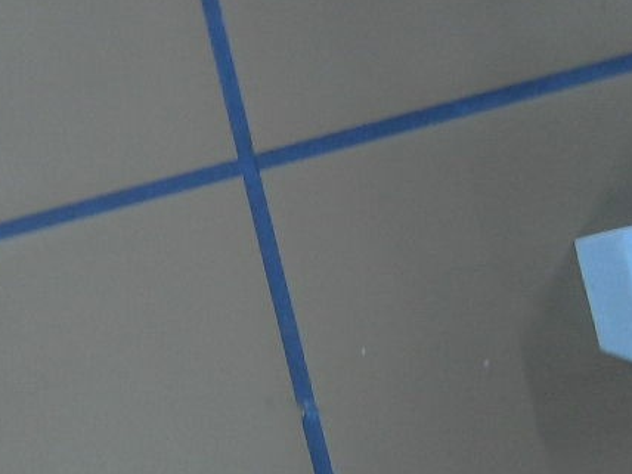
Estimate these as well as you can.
Pixel (220, 313) is at a depth of 0.379 meters.
The camera sees pixel (136, 431) at a depth of 0.377 meters.
The z-distance from the camera to pixel (499, 259) is 0.381 meters.
In camera coordinates, pixel (361, 287) has a depth of 0.380 meters.
Seen from the camera, pixel (570, 183) lies at a depth of 0.382 meters.
In this image, the depth of pixel (325, 46) is roughly 0.384 meters.
The distance between the camera and pixel (52, 160) comes out to 0.382 meters.
